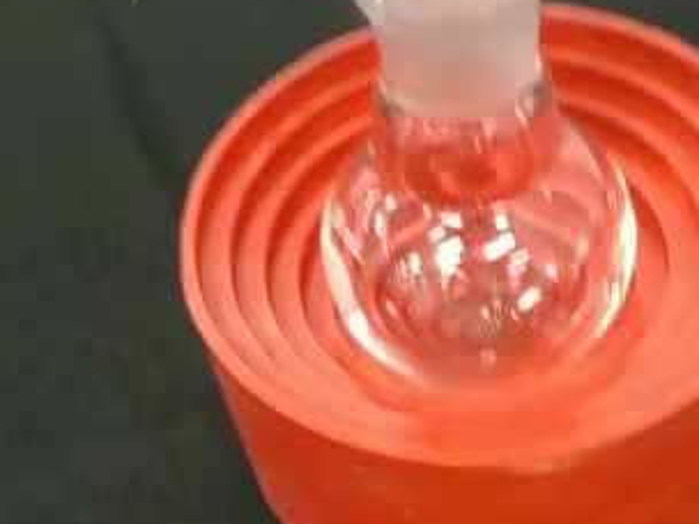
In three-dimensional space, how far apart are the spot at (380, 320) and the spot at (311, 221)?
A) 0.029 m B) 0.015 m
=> A) 0.029 m
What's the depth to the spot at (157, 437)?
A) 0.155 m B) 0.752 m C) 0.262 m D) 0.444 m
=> C) 0.262 m
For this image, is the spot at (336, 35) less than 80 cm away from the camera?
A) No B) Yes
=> B) Yes
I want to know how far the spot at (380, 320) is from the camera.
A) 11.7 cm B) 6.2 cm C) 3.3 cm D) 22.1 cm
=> D) 22.1 cm
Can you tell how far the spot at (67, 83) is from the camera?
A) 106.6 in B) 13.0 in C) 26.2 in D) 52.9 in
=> B) 13.0 in
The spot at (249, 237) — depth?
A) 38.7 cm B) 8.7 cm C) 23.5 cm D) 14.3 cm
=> C) 23.5 cm
